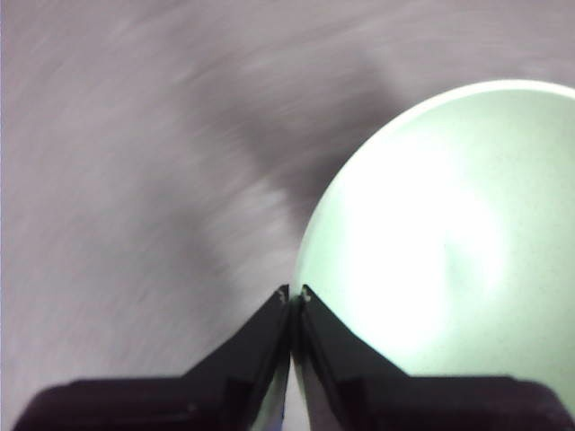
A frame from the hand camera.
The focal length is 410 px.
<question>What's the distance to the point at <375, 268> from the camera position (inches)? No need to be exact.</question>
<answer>roughly 7 in</answer>
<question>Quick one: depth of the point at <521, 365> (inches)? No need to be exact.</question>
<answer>roughly 7 in</answer>
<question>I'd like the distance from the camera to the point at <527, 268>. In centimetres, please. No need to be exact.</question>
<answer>roughly 17 cm</answer>
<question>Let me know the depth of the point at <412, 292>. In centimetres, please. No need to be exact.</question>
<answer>roughly 17 cm</answer>
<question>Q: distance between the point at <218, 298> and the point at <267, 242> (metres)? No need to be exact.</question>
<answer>roughly 0.07 m</answer>
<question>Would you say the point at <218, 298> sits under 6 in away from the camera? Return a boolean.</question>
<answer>false</answer>
